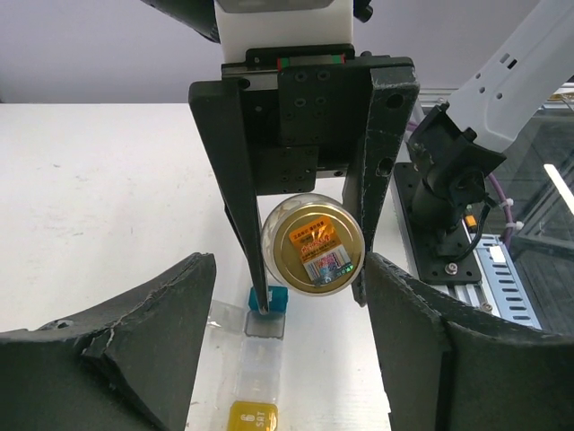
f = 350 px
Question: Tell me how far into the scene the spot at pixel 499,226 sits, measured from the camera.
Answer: 458 millimeters

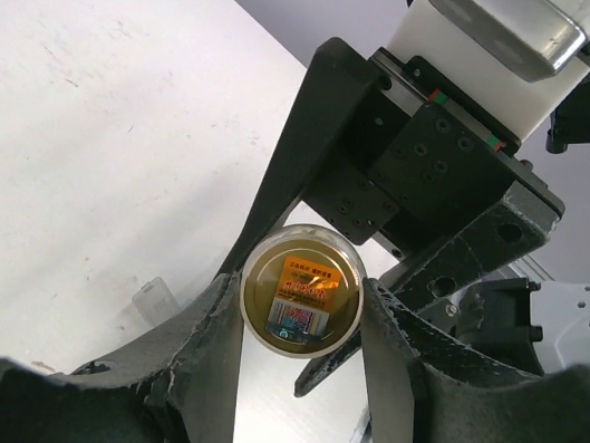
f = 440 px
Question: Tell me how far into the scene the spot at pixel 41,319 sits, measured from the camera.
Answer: 314 millimeters

